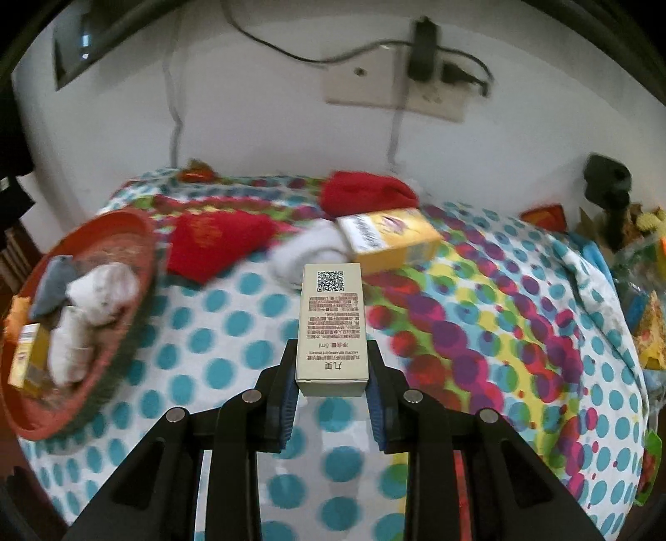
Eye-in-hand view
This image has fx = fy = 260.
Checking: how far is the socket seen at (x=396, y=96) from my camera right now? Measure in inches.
9.1 in.

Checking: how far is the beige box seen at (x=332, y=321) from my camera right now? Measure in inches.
4.2 in.

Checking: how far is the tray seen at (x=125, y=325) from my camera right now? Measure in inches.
5.6 in.

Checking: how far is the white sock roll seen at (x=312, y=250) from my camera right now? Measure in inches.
7.2 in.

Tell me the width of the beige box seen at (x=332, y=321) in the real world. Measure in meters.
0.028 m.

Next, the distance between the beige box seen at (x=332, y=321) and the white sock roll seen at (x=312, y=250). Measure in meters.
0.087 m.

